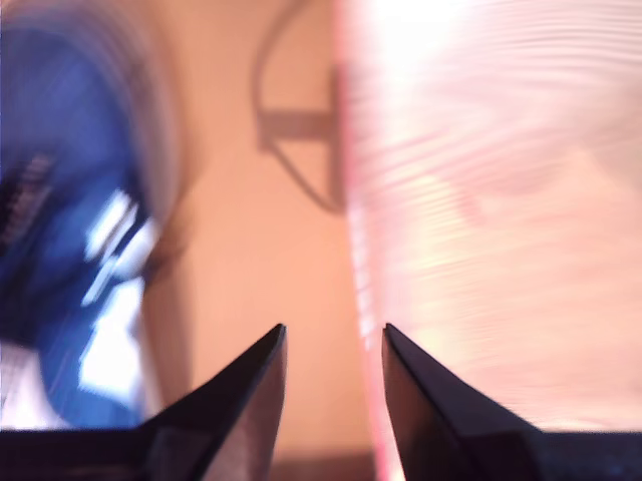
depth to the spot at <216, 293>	264 millimetres
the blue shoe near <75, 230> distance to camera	258 millimetres
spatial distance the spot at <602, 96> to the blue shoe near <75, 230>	291 millimetres
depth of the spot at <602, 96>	234 millimetres
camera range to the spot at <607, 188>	244 millimetres
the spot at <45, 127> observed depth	246 millimetres
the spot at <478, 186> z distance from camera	247 millimetres
